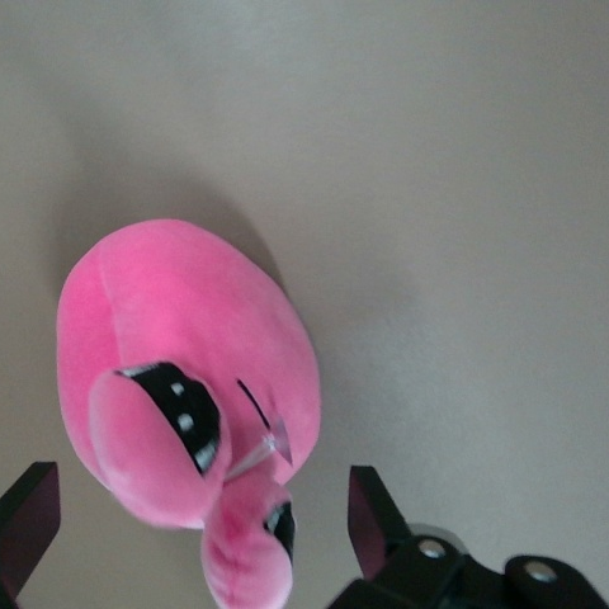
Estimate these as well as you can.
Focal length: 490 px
What is the floppy ear near column 245, row 571's position relative to the fingertips, in the tool frame, in centimeters? Answer: 1.4 to the right / 3.8 down / 1.7 forward
